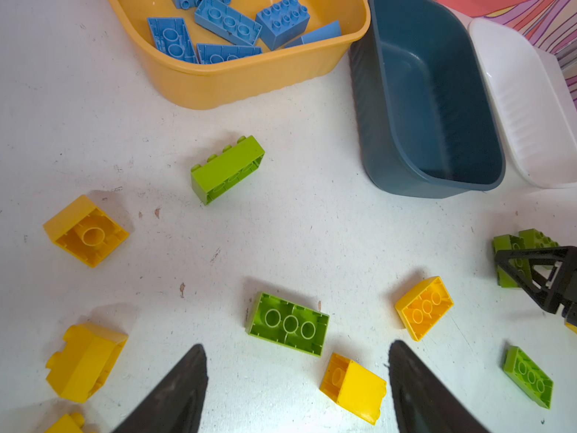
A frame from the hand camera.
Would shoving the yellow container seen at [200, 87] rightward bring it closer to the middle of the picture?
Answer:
Yes
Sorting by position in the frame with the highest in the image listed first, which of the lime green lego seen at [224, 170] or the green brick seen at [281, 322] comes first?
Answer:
The lime green lego
